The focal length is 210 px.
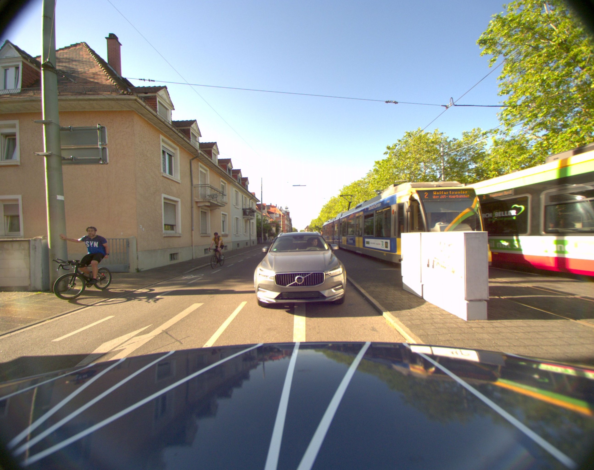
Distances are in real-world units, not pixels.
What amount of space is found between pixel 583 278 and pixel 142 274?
1462 centimetres

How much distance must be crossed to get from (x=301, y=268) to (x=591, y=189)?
7146 millimetres

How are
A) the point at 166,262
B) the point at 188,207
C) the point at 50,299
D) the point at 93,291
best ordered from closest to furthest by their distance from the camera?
the point at 50,299, the point at 93,291, the point at 166,262, the point at 188,207

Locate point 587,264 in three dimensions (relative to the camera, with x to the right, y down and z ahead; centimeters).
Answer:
(698, 65, 504)

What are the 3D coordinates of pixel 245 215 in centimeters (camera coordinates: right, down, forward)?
(-680, -281, 2708)

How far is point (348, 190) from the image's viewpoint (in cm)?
5700

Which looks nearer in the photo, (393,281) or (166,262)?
(393,281)

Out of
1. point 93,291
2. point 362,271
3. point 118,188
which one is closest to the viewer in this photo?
point 93,291

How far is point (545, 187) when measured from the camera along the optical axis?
5.87 metres

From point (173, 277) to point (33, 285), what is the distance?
3874 millimetres

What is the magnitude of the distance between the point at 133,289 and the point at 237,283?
3427mm

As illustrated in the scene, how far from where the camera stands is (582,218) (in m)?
5.12

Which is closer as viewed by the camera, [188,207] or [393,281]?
[393,281]

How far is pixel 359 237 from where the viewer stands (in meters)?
12.5

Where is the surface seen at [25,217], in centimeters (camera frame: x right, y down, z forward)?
(-1209, -88, 924)

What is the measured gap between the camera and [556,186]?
559cm

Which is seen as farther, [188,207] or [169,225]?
[188,207]

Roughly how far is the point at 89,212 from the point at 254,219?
2050cm

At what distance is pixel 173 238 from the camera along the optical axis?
1188 centimetres

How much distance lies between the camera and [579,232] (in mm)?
5183

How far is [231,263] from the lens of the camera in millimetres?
13381

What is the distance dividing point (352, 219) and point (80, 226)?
14300 millimetres

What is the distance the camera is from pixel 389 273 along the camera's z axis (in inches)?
314
